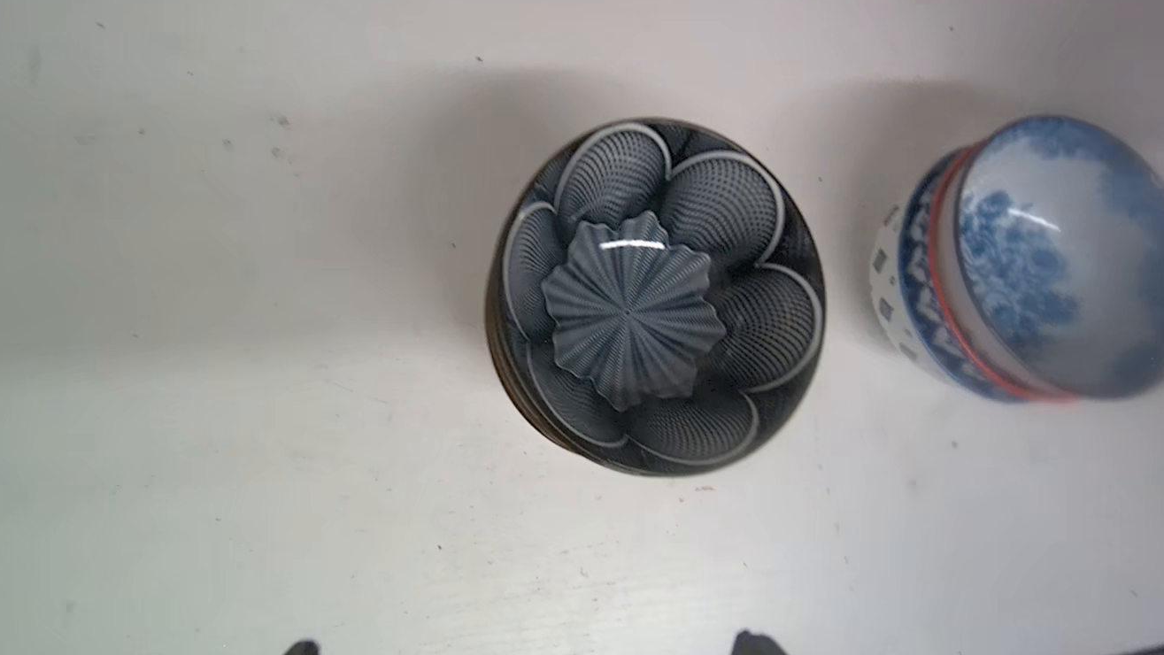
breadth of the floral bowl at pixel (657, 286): 0.11 meters
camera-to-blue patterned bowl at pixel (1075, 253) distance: 0.30 meters
